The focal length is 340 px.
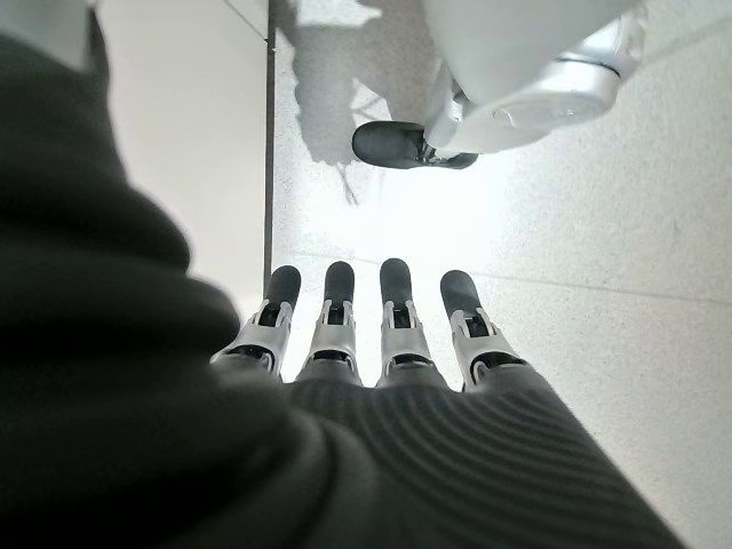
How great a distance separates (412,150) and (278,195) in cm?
21.9

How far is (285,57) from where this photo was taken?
49.5 centimetres

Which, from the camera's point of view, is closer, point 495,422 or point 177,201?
point 495,422

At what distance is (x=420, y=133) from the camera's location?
0.456 meters

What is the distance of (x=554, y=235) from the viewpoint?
513 mm

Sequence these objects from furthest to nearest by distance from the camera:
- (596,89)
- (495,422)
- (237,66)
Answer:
(237,66), (596,89), (495,422)

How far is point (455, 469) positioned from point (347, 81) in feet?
1.782

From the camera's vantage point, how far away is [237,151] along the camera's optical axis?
0.385 metres

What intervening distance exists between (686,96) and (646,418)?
506 mm

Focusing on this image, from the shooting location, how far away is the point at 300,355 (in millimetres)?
616

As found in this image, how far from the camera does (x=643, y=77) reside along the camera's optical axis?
452mm

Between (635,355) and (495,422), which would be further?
(635,355)

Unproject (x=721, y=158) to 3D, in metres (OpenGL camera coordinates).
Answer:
(0.544, 0.163, -0.461)

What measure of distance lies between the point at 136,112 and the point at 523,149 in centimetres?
48.6

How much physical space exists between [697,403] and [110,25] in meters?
0.900

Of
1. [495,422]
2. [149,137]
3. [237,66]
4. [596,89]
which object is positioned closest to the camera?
[495,422]

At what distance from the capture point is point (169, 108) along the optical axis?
0.267 meters

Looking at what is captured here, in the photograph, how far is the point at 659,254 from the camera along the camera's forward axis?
502mm

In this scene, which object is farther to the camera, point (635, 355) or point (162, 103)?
point (635, 355)

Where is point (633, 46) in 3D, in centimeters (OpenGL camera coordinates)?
(14.5, 11.1, -16.1)

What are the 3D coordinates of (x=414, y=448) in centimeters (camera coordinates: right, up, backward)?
(1.3, -2.9, -5.6)

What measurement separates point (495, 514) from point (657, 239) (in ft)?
2.114

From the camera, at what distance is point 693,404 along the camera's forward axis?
0.554 metres
